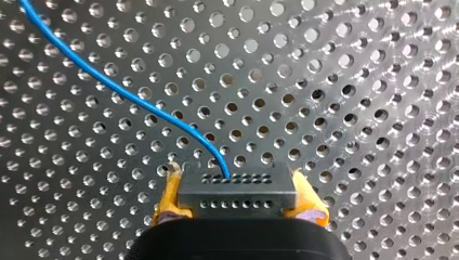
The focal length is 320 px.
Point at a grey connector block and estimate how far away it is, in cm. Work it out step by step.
Location: (252, 195)
Endpoints: (178, 192), (293, 189)
Size in pixels = √((293 − 178)² + (192 − 189)²) = 115 px
Physical size ≈ 4.2 cm
Distance from the camera = focal length × physical size ÷ size in pixels = 320 × 4.2 ÷ 115 = 11.7 cm
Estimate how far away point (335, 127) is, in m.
0.228
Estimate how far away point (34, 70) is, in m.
0.237
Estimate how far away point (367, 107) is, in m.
0.223
